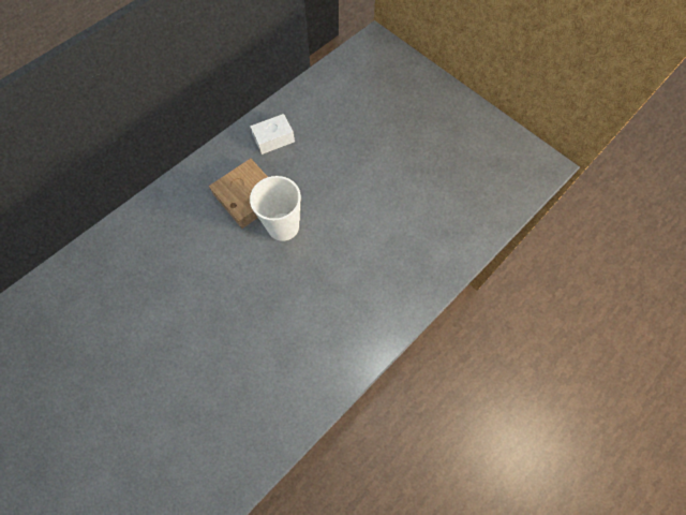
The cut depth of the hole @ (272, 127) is 0.4 cm.
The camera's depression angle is 68 deg.
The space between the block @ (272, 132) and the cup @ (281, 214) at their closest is 13.4 cm.
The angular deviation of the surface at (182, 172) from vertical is 90 deg.
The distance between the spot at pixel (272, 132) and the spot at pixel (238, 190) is 14.0 cm.
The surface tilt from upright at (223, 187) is 90 deg.
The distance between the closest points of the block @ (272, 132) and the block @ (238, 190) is 3.3 cm.
